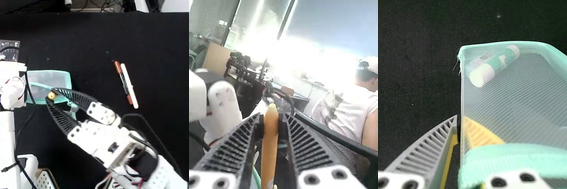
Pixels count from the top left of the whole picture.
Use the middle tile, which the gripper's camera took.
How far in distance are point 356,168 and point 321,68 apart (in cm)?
239.4

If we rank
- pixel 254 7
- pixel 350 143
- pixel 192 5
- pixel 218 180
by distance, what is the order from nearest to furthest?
pixel 218 180 → pixel 350 143 → pixel 192 5 → pixel 254 7

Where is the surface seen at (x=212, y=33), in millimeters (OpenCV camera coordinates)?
(-1063, -917, 2679)

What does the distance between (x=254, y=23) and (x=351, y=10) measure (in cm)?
155.8

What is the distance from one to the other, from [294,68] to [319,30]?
0.739 meters

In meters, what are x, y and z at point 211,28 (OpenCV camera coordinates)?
(-1.067, -0.980, 2.661)

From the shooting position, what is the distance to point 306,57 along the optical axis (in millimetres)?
2970

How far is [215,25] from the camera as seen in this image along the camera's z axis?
2.693 metres

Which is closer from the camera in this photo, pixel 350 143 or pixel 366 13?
pixel 350 143

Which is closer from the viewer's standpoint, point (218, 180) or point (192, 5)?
point (218, 180)

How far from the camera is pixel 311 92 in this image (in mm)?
2844

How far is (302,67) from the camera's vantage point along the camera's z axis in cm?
298.4

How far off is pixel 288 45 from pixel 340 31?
86.8cm

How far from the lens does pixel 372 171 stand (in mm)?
572

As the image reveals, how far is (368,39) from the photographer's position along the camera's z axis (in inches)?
100.59

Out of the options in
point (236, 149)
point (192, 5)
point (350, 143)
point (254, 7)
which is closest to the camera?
point (236, 149)

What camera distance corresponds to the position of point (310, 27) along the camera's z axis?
2.946 metres

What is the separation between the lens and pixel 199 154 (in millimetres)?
492

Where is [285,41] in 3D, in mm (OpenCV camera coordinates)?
(31, -922, 3098)

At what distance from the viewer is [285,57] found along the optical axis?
3072 millimetres

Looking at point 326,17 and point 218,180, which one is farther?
point 326,17

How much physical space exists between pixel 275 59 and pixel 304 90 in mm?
748
